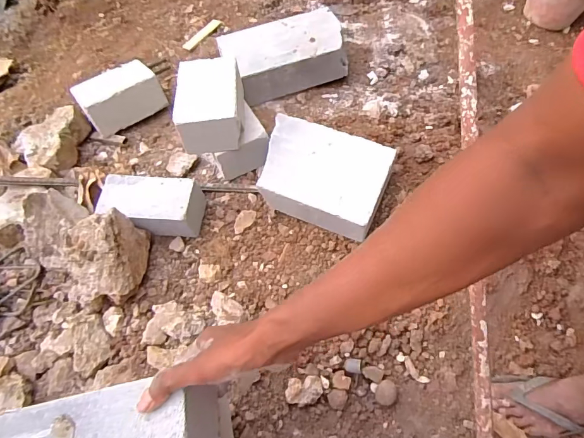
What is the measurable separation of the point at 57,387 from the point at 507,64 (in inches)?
62.57

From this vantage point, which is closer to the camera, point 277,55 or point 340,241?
point 340,241

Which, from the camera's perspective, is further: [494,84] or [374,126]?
[494,84]

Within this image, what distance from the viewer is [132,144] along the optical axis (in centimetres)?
104.6

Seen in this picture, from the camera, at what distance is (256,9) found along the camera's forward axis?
128.9 cm

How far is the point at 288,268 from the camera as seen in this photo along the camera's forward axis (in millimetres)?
862

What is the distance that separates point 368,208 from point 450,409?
1.464ft

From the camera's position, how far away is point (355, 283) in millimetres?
317

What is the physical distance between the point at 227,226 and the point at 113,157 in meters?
0.379

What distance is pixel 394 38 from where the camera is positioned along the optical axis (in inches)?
46.80

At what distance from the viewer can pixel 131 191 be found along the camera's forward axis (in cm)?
84.7

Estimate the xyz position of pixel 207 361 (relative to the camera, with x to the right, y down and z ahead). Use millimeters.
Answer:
(-77, 130, 372)

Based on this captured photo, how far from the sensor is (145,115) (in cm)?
107.0

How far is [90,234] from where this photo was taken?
74.5 centimetres

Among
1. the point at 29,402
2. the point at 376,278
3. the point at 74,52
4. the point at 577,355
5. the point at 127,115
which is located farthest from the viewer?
the point at 74,52

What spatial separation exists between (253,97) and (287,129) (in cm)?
22.2

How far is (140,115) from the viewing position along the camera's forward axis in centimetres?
106.3

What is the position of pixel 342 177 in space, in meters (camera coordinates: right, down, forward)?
(0.109, -0.089, 0.839)

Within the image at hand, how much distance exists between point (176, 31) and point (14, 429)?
1.162 m

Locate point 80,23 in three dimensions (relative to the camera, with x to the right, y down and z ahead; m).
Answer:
(-0.812, -0.756, 1.545)

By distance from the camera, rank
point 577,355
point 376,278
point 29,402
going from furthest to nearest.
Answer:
1. point 577,355
2. point 29,402
3. point 376,278

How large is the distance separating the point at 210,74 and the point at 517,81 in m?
1.062

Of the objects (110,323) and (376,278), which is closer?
(376,278)
